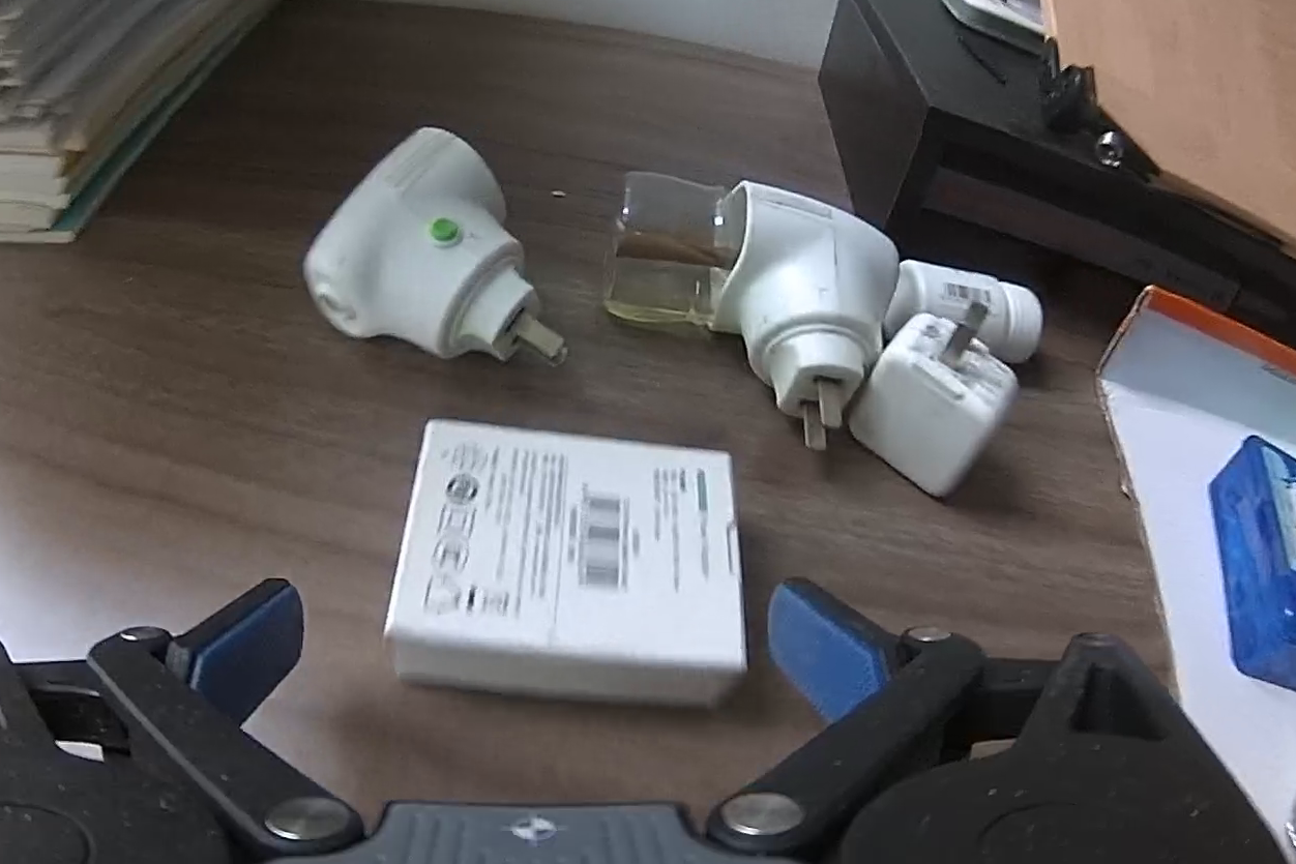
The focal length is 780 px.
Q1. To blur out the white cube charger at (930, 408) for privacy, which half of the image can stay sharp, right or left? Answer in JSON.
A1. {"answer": "left"}

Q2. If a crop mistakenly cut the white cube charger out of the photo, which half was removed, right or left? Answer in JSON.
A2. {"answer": "right"}

